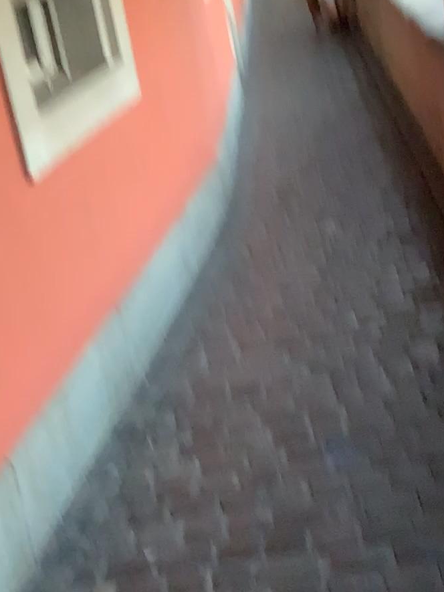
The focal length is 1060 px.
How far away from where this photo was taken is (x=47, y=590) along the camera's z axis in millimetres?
2331

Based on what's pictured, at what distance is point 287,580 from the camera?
2.19 m

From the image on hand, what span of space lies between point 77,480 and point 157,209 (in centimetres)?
130

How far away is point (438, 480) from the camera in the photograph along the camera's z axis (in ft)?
7.94

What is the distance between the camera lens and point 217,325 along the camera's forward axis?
138 inches

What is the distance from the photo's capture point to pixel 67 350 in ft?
9.22

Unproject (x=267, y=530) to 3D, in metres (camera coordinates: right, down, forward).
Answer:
(0.10, 0.51, 2.36)

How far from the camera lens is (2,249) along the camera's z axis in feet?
8.07

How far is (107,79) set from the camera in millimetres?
3222

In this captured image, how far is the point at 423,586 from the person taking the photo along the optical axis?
209cm

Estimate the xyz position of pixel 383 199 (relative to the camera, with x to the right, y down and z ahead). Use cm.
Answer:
(68, -41, 444)

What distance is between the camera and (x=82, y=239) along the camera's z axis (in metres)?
3.00

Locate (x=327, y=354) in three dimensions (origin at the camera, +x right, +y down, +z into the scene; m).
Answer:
(0.31, 0.17, 3.15)
